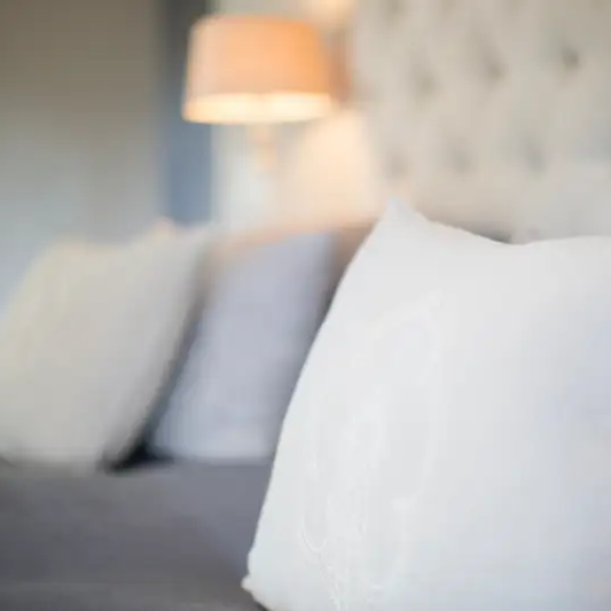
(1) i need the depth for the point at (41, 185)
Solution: ~455.0 centimeters.
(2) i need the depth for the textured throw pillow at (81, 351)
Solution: ~271.5 centimeters.
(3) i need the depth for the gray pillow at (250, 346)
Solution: ~268.0 centimeters.
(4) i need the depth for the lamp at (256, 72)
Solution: ~343.4 centimeters.
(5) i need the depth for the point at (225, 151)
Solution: ~423.0 centimeters.
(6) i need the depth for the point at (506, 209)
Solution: ~279.6 centimeters.
